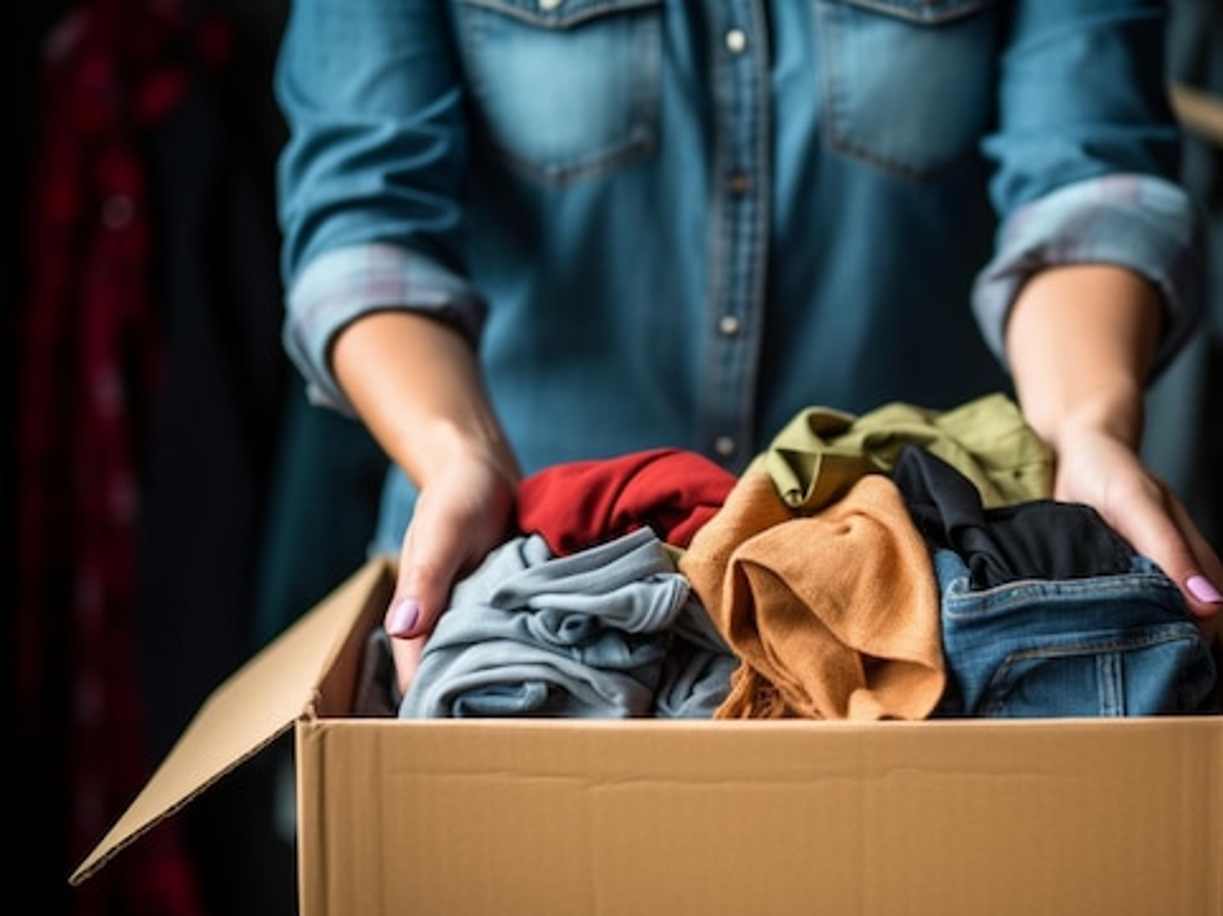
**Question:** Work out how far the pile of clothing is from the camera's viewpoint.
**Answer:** 1.25 m.

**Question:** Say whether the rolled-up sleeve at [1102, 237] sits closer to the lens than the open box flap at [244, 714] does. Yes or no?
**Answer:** No.

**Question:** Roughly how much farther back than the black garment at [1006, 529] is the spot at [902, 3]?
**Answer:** 0.35 m.

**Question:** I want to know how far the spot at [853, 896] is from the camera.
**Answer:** 1.16 m.

